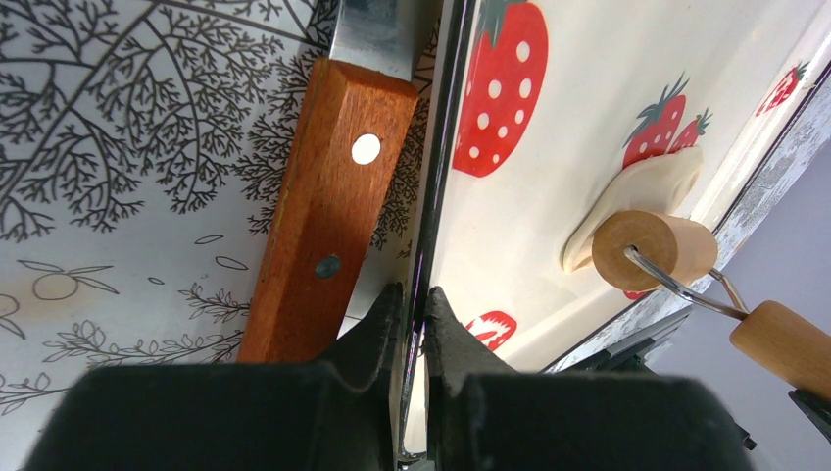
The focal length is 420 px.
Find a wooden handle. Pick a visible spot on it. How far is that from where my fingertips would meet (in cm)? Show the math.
Where the fingertips would meet: at (411, 293), depth ≈ 14.9 cm
Wooden handle: at (359, 103), depth ≈ 8.3 cm
Forward = object depth - fingertip depth = 8.3 - 14.9 = -6.6 cm
Right of the fingertips ≈ -0.9 cm
Down from the fingertips ≈ -4.6 cm
Total distance = √(forward² + right² + down²) = √((-6.6)² + (-0.9)² + (-4.6)²) = 8.1 cm
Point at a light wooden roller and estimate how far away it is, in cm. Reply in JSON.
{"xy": [661, 244], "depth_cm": 20.1}
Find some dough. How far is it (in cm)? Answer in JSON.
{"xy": [653, 183], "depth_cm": 23.6}
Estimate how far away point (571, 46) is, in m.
0.130
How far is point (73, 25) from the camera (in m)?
0.062
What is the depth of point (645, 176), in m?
0.224
